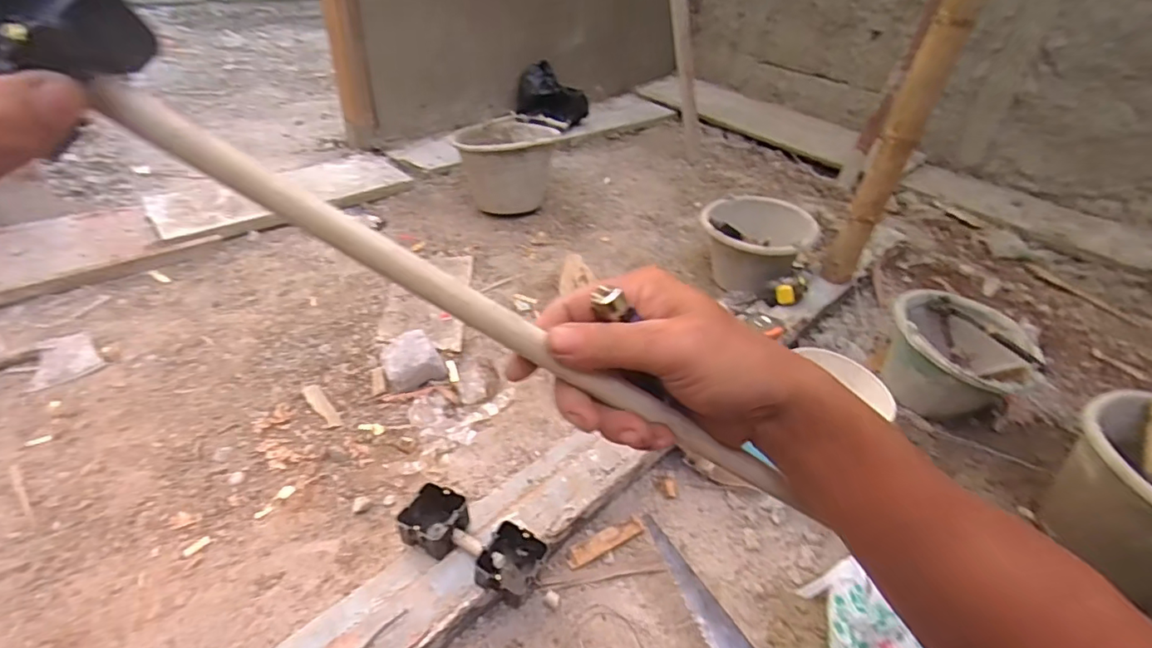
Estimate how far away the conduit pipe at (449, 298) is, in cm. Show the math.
Edges: (87, 84), (798, 507)
Real size ≈ 40.1 cm
Size in the image = √((798 - 87)² + (507 - 84)²) = 827 px
Focal length ≈ 550 px
Distance = focal length · real size / size in the image = 550 · 40.1 / 827 = 26.7 cm
